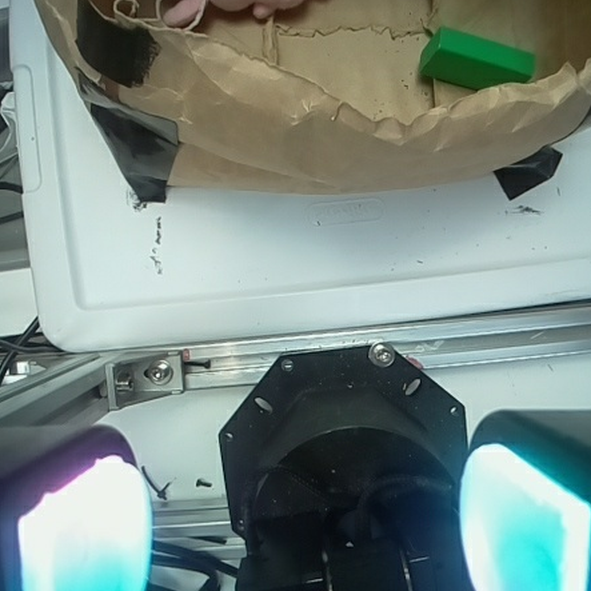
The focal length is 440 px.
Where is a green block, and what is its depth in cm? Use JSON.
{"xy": [464, 59], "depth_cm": 25.1}
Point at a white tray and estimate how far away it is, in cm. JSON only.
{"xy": [210, 264], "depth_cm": 29.8}
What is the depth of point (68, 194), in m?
0.30
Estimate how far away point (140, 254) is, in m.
0.30
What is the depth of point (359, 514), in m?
0.20
